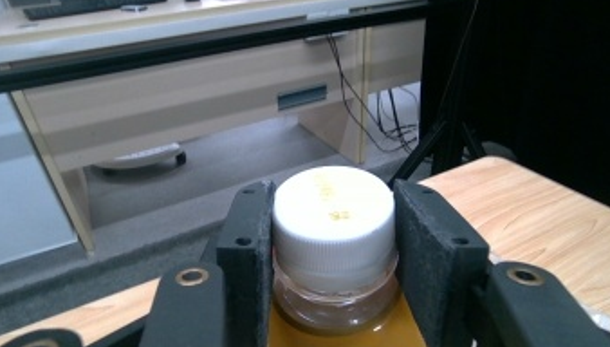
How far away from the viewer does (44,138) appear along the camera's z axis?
1.151m

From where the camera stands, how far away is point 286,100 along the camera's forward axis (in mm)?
1482

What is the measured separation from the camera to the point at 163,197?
163.5cm

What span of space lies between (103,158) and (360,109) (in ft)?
3.310

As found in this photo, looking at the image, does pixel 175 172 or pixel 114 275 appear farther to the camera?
pixel 175 172

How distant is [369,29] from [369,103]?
0.321 metres

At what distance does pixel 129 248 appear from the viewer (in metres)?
1.369

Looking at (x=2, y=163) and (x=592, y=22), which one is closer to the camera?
(x=2, y=163)

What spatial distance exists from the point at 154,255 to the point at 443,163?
112.5cm

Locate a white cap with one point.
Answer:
[331, 215]

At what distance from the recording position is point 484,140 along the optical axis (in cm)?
162.4

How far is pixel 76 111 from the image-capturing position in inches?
45.88

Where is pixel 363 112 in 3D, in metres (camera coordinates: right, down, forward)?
(0.249, -0.257, 1.691)

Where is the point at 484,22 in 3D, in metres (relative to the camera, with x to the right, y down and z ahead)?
(0.579, -0.487, 1.297)

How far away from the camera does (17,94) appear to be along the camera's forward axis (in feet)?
3.500

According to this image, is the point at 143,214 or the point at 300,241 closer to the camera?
the point at 300,241

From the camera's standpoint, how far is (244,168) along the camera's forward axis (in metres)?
1.811

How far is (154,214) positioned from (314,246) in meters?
1.587
